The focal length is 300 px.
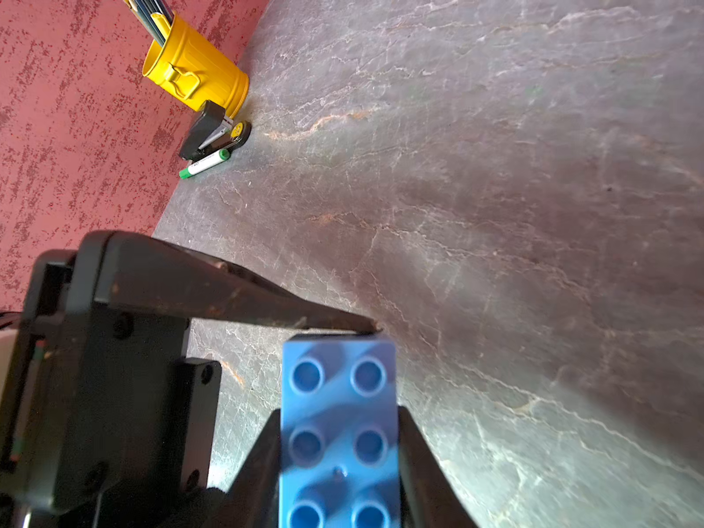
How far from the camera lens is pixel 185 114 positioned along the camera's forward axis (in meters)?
0.545

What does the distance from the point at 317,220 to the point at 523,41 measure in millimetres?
196

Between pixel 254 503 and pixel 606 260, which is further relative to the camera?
pixel 606 260

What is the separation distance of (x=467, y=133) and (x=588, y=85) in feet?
0.218

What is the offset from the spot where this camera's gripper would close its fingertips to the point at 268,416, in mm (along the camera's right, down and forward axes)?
(-69, 72, 157)

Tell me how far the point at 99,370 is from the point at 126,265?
0.096 ft

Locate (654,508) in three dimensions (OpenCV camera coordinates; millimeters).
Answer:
(118, 89, 122)

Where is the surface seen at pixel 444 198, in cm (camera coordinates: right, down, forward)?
(6.4, -4.3, 20.8)

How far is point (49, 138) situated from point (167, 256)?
0.594 meters

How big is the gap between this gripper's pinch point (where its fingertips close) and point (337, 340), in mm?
33

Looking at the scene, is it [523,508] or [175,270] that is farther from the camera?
[523,508]

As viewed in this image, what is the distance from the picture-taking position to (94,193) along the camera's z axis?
0.512 m

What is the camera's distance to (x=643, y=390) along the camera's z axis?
0.131 m

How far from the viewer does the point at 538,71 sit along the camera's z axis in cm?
19.2

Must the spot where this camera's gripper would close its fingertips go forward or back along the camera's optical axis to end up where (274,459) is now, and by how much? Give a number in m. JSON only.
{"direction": "back", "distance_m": 0.021}

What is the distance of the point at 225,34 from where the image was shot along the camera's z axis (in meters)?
0.529

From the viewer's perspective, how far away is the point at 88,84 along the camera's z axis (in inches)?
17.71

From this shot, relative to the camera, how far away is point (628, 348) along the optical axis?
137mm

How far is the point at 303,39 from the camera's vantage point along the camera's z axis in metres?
0.385

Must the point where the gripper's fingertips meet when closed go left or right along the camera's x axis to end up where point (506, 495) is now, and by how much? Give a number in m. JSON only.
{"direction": "right", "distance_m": 0.078}

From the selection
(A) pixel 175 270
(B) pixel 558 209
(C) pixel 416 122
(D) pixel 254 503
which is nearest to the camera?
(D) pixel 254 503

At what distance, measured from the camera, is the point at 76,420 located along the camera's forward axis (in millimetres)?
77

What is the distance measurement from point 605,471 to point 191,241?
0.471m

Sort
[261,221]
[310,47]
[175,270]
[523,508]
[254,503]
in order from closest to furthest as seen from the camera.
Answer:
[254,503], [175,270], [523,508], [261,221], [310,47]

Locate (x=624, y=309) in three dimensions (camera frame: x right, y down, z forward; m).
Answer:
(0.124, 0.019, 0.141)

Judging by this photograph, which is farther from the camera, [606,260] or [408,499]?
[606,260]

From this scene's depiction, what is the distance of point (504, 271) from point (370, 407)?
0.130 m
